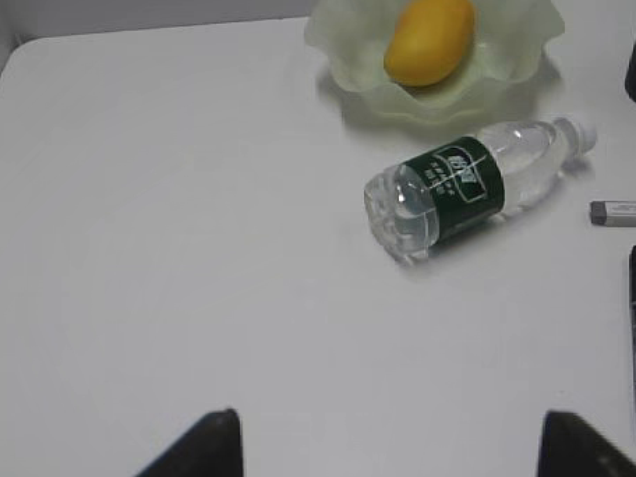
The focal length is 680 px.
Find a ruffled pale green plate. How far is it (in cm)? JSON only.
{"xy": [352, 21], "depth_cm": 61.3}
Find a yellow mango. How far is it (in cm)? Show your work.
Position in the image: (430, 43)
Edge pixels: (396, 24), (465, 51)
Size in pixels = sqrt((465 - 396)**2 + (51 - 24)**2) = 74 px
Physical size ~ 6.3 cm
Depth = focal length * physical size / size in pixels = 680 * 6.3 / 74 = 57.9 cm
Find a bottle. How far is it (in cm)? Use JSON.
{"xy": [501, 169], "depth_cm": 45.0}
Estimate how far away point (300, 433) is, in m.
0.383
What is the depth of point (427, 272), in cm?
45.6
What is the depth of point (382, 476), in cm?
36.4
